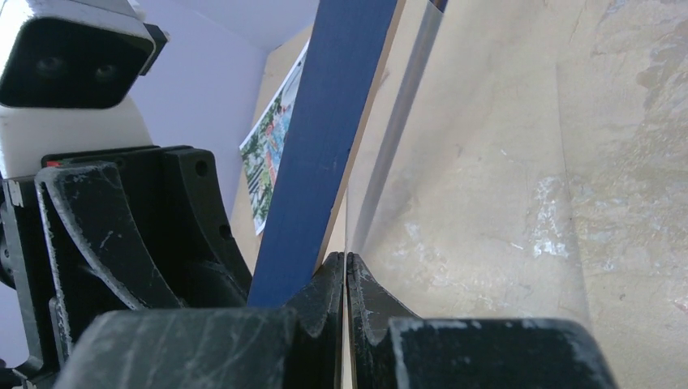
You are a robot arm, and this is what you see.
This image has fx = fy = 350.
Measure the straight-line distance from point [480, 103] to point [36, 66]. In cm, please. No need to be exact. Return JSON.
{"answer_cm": 39}
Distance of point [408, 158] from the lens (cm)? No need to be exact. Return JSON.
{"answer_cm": 47}
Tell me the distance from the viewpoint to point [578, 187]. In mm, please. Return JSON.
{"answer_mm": 305}
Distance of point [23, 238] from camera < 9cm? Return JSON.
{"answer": false}
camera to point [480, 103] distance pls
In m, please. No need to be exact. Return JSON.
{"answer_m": 0.40}
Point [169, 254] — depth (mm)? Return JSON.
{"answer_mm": 162}
